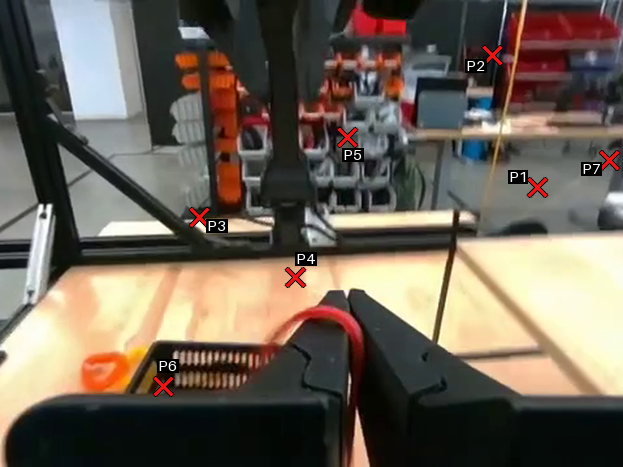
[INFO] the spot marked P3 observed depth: 9 feet
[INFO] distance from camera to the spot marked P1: 11 feet
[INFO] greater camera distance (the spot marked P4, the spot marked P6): the spot marked P4
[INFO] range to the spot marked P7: 12 feet
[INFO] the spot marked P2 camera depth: 13 feet
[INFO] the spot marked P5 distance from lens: 7 feet
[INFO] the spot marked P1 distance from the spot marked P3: 9 feet
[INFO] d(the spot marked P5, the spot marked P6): 6 feet
